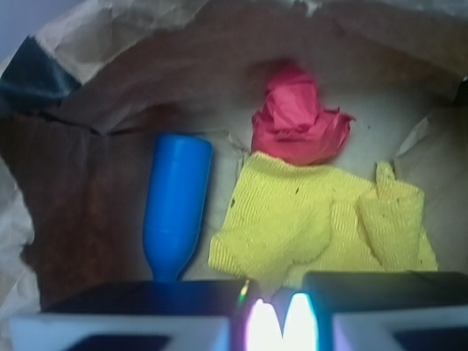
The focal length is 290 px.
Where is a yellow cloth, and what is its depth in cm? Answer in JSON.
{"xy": [296, 221], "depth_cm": 18.1}
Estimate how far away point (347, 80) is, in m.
0.188
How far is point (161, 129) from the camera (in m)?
0.201
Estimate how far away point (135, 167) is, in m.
0.196
